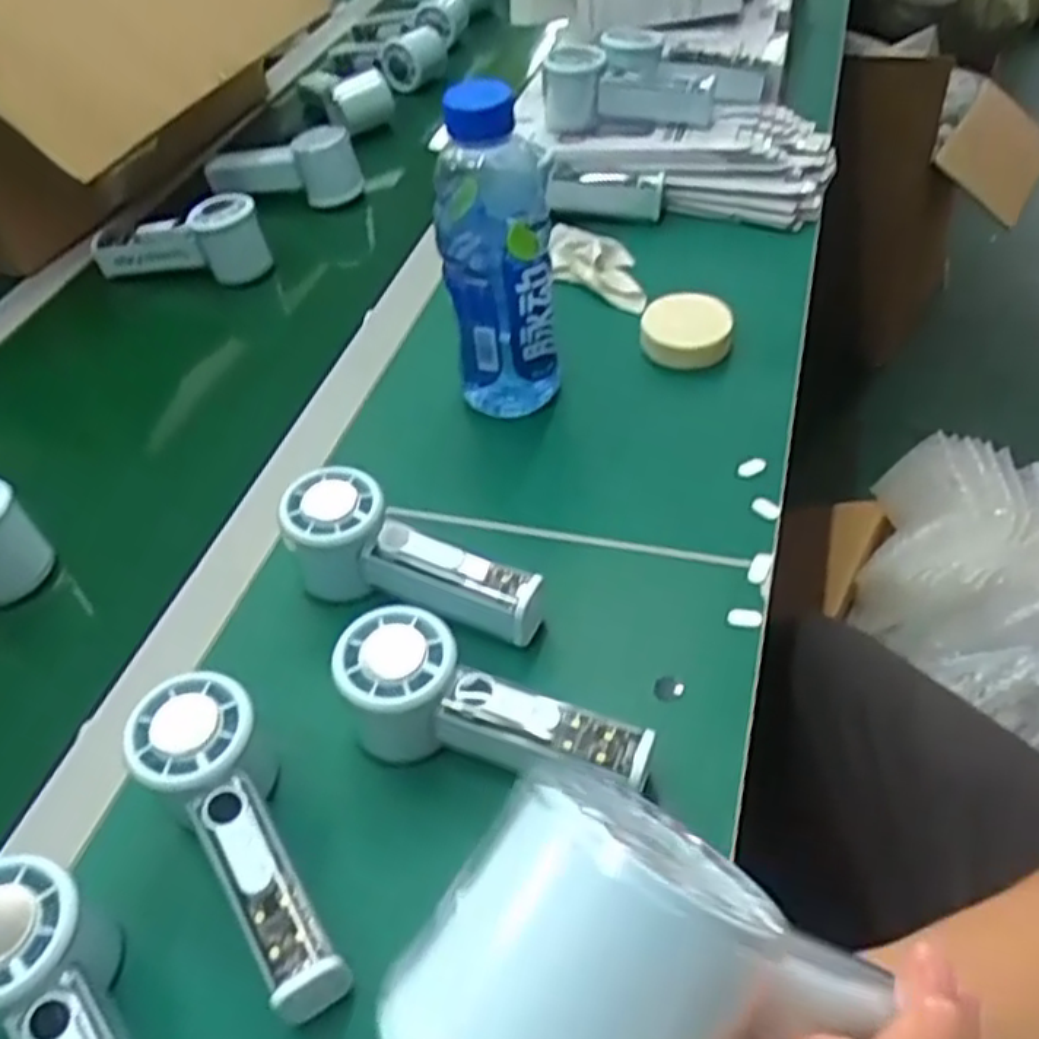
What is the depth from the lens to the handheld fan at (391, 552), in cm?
51.2
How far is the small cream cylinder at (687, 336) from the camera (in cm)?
66.5
